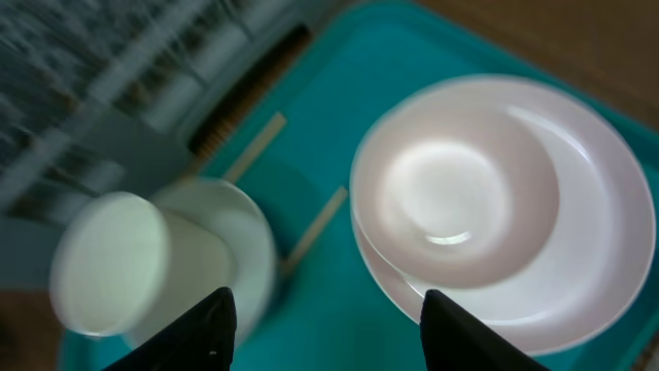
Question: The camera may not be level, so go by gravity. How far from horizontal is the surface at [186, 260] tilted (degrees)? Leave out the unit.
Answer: 89

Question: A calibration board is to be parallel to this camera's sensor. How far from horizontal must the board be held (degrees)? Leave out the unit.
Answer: 17

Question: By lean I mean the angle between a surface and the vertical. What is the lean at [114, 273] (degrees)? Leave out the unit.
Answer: 83

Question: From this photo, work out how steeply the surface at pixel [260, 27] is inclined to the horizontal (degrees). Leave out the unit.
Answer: 77

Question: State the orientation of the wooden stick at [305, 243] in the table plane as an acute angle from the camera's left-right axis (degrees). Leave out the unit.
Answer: 54

